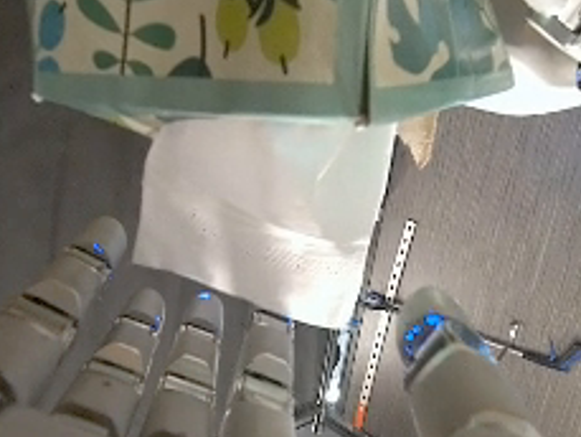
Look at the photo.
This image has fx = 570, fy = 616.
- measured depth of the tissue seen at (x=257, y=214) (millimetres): 139
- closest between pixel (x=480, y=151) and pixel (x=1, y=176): pixel (x=1, y=176)
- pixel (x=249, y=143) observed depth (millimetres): 135
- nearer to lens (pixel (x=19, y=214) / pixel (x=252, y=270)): pixel (x=252, y=270)
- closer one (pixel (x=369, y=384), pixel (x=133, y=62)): pixel (x=133, y=62)
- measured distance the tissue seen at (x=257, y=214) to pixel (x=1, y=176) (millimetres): 579
